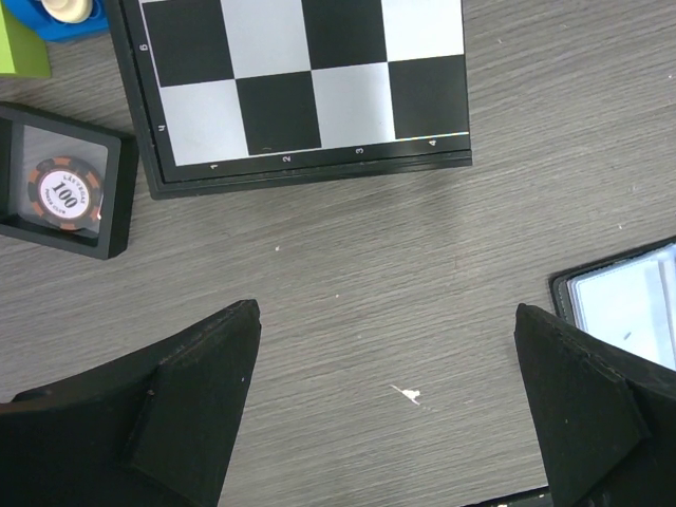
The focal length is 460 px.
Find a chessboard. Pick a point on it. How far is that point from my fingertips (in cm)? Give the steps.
Where the fingertips would meet: pixel (384, 311), depth ≈ 14.9 cm
Chessboard: pixel (289, 90), depth ≈ 21.2 cm
Ahead = object depth - fingertip depth = 21.2 - 14.9 = 6.3 cm
Right of the fingertips ≈ -4.5 cm
Down from the fingertips ≈ -9.5 cm
Straight-line distance = √(ahead² + right² + down²) = √(6.3² + (-4.5)² + (-9.5)²) = 12.3 cm
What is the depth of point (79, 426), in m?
0.06
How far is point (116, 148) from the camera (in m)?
0.24
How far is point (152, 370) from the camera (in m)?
0.09
